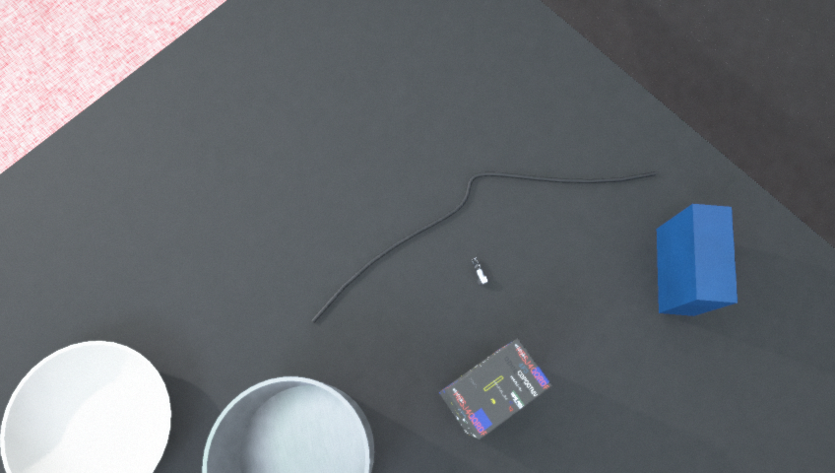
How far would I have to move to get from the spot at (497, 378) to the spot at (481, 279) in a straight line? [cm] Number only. 13
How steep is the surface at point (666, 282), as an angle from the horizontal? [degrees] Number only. 90
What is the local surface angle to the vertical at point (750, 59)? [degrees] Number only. 0
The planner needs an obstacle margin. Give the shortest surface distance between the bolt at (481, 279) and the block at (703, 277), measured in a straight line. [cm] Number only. 16
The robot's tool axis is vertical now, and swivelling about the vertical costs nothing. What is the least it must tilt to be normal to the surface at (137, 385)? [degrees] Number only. 27
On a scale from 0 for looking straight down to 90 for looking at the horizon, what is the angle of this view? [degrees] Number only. 16
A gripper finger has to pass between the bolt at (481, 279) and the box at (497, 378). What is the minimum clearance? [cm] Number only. 6
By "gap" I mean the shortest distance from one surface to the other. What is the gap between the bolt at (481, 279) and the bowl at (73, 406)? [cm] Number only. 28
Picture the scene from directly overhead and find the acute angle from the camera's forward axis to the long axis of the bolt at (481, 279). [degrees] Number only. 25
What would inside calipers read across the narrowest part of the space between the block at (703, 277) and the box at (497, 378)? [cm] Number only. 14
